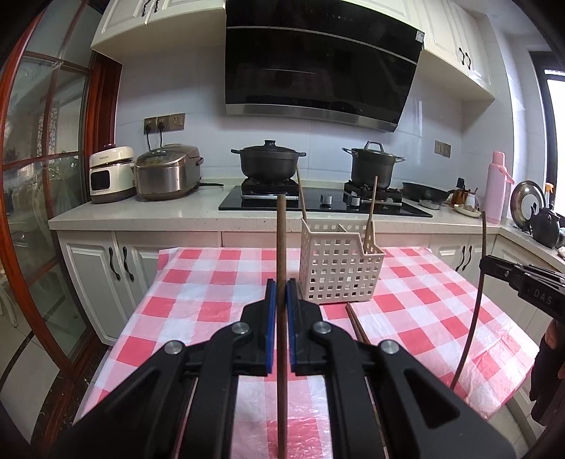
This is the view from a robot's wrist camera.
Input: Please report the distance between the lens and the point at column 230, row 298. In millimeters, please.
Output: roughly 403 millimeters
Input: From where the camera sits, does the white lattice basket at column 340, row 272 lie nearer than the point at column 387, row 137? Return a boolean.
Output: true
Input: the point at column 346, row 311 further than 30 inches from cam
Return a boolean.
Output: false
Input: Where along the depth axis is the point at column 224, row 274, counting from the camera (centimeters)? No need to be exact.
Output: roughly 49 centimeters
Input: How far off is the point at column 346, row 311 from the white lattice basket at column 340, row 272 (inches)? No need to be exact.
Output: roughly 3 inches
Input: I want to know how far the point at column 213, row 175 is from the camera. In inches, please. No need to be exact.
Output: roughly 44 inches
